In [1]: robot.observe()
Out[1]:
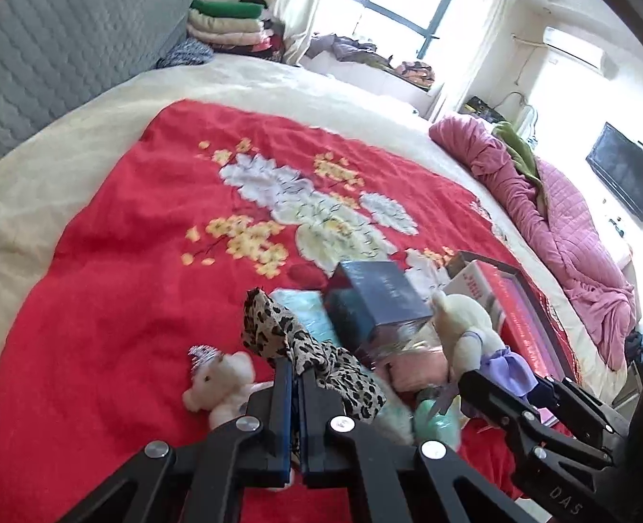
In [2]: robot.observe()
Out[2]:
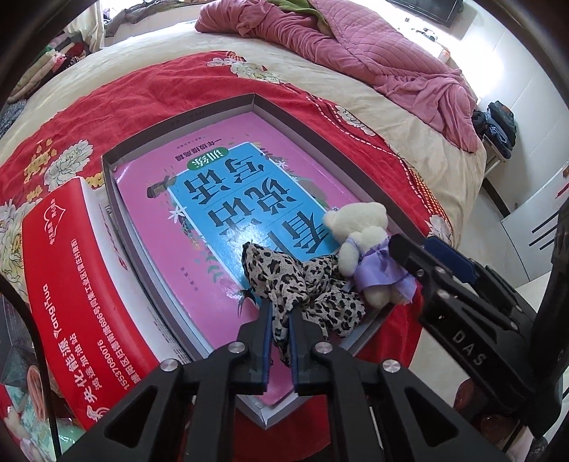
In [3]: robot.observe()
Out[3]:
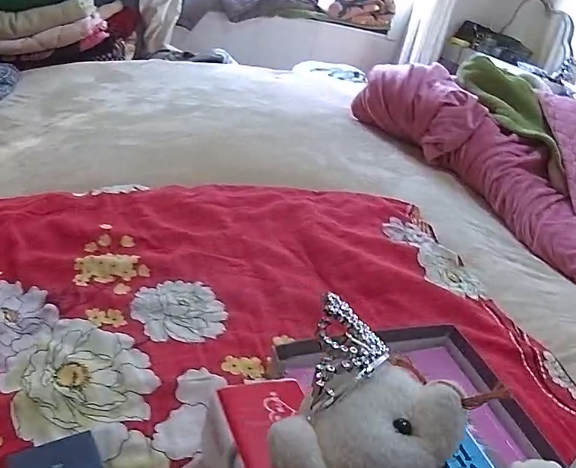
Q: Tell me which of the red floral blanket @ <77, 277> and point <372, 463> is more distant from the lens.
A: the red floral blanket @ <77, 277>
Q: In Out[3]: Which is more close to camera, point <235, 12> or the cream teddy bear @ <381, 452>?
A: the cream teddy bear @ <381, 452>
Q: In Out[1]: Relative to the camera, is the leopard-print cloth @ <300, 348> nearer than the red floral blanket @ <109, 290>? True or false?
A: true
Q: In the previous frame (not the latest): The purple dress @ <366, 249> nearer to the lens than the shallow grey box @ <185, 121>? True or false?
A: true
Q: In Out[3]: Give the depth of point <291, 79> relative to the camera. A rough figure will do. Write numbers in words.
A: one hundred seventy-two centimetres
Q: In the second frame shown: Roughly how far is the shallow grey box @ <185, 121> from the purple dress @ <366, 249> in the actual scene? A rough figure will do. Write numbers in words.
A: twenty-six centimetres
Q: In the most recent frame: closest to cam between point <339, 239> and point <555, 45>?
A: point <339, 239>
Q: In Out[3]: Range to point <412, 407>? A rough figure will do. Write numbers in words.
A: ten centimetres
